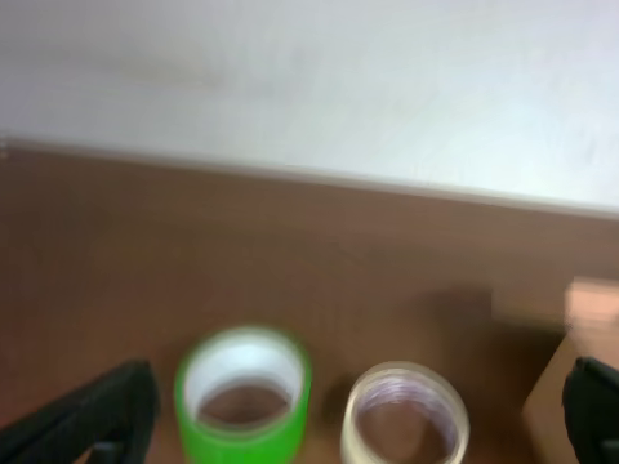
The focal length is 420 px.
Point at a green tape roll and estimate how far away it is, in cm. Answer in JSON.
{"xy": [248, 355], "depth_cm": 32.3}
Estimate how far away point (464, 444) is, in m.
0.29
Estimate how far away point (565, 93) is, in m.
0.60
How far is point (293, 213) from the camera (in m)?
0.55
